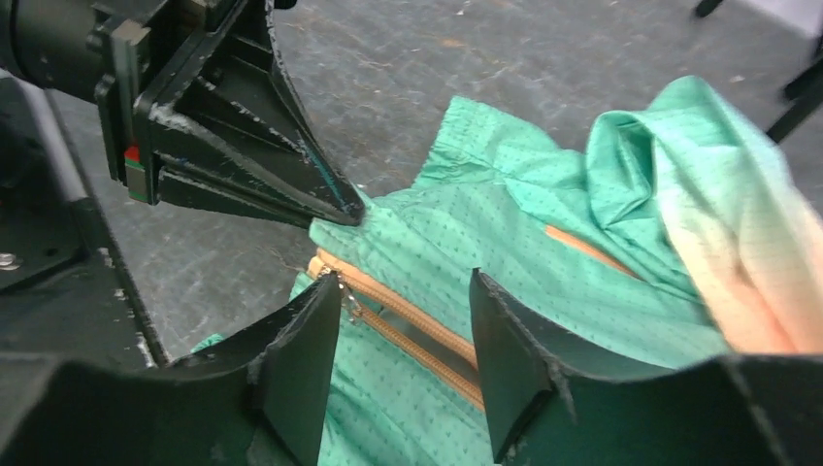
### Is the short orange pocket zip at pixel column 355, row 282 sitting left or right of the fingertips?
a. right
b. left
b

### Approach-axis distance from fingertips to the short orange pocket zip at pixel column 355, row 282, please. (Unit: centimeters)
0.9 centimeters

